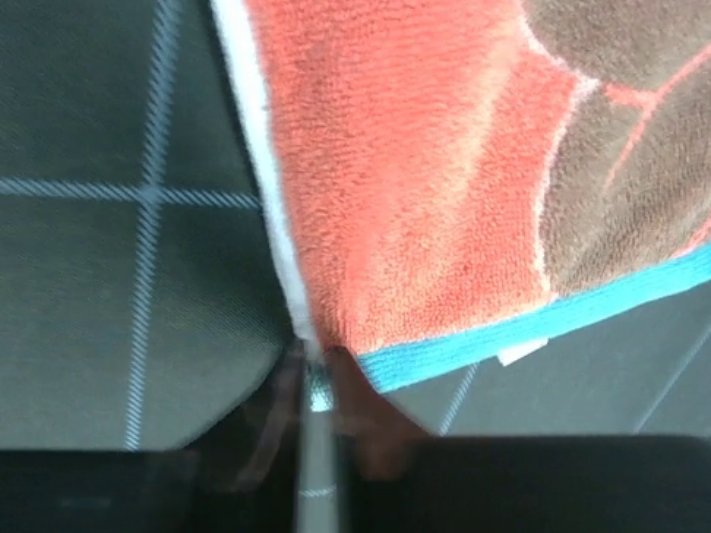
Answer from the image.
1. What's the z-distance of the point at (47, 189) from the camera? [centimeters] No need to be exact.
11 cm
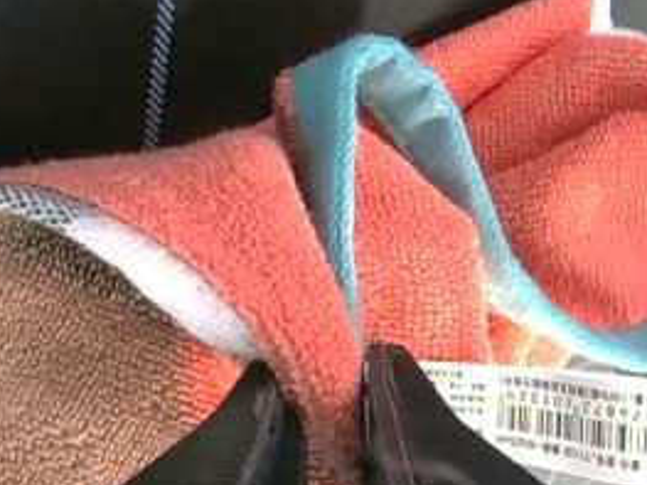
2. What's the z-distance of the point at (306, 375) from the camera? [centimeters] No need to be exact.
12 cm
